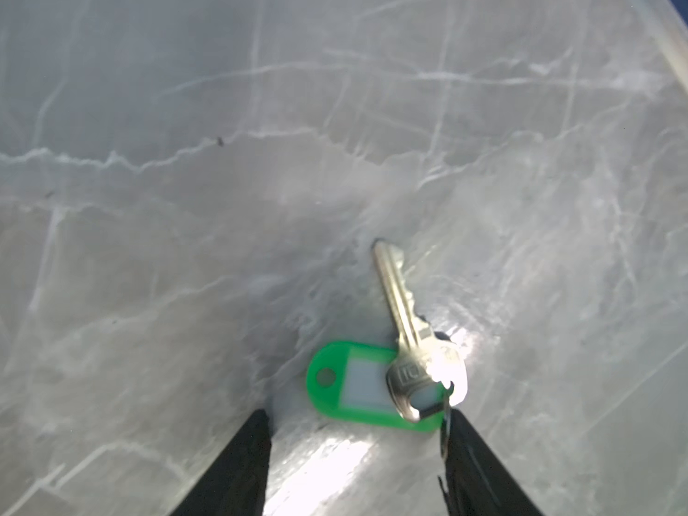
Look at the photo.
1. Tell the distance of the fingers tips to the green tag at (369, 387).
11 mm
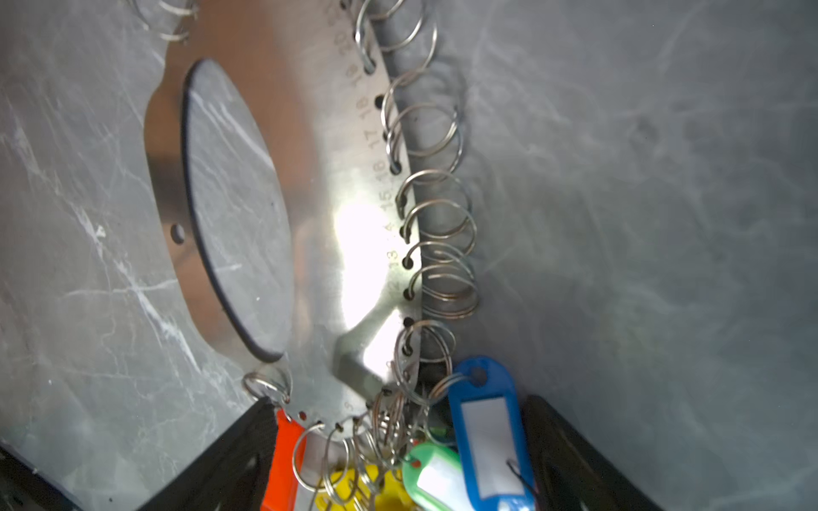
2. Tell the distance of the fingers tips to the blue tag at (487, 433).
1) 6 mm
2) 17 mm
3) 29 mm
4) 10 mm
3)
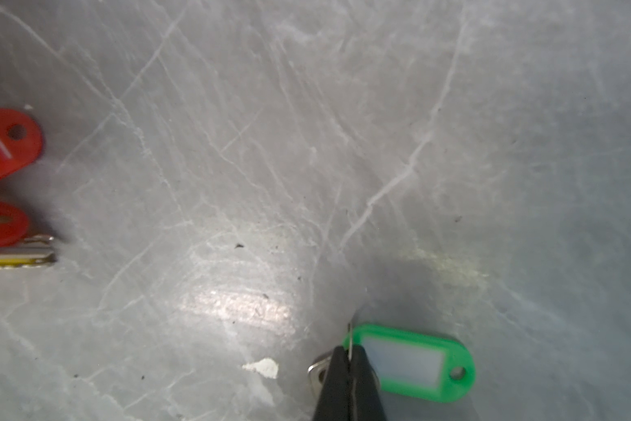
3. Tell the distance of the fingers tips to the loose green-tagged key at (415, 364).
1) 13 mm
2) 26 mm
2)
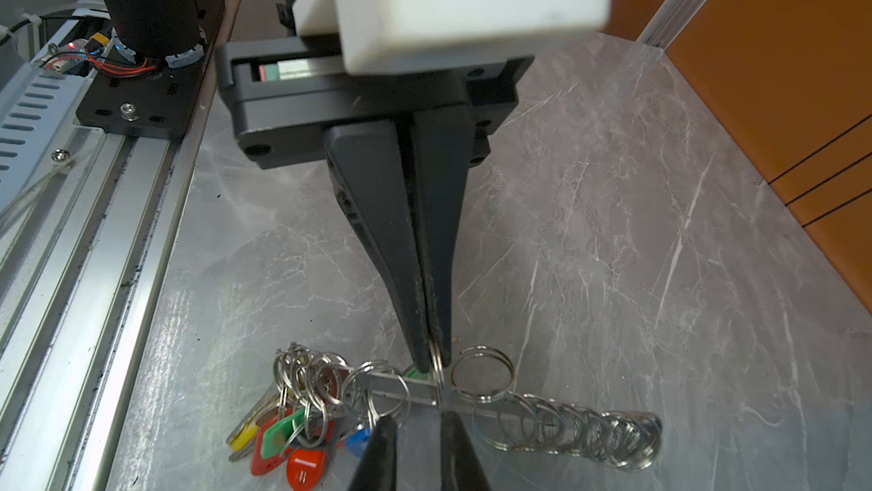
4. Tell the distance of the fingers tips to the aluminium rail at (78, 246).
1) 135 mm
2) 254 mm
2)
